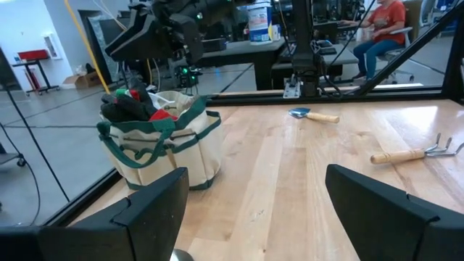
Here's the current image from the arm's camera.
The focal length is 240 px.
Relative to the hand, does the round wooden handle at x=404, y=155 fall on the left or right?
Right.
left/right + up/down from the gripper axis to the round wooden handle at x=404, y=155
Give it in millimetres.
Right: 276 mm, then down: 113 mm.
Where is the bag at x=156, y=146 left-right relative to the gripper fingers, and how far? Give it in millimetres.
Left: 109 mm.
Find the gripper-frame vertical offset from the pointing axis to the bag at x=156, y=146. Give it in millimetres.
Down: 62 mm.
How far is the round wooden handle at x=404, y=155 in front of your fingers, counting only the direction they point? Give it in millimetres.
258 mm.
